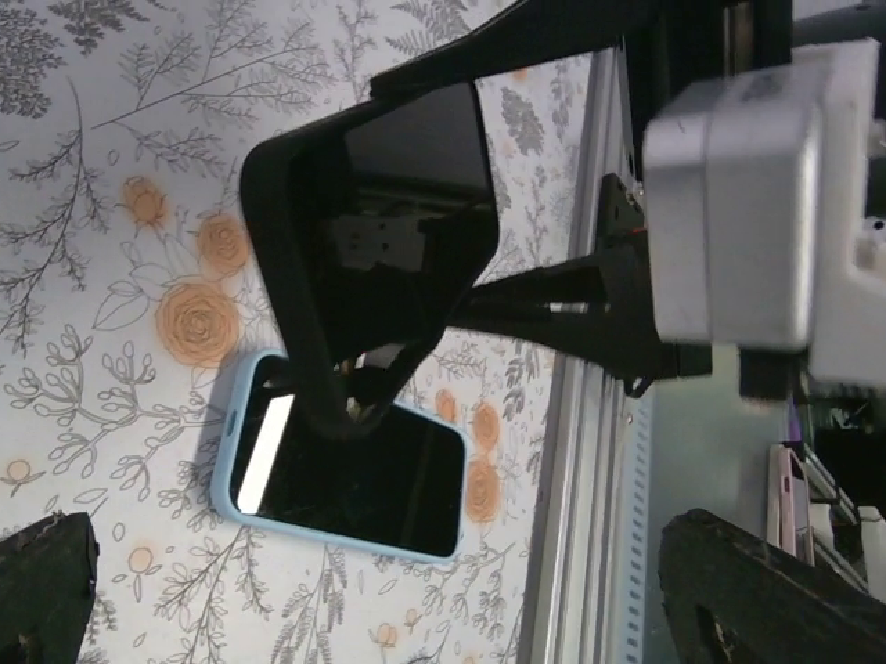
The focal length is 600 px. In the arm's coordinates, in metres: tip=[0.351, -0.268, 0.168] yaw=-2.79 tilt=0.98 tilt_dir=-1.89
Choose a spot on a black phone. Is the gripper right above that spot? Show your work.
Black phone: at (425, 154)
Spot straight below the gripper: (71, 524)
Offset right in the image ≈ 0.061 m
Offset up in the image ≈ 0.114 m
Image right, in the arm's axes = (cos(yaw), sin(yaw)) = (cos(-2.79), sin(-2.79)) = (-0.939, -0.344)
Image up, in the arm's axes = (-sin(yaw), cos(yaw)) = (0.344, -0.939)
Move = offset right · image right + offset up · image up = 0.061 · (-0.939, -0.344) + 0.114 · (0.344, -0.939) = (-0.018, -0.128) m
Target = tip + move = (0.351, -0.268) + (-0.018, -0.128) = (0.333, -0.396) m
Distance to move = √((-0.018)² + (-0.128)²) = 0.129 m
Lined up (within 0.02 m)? 0.129 ≥ 0.02, so no
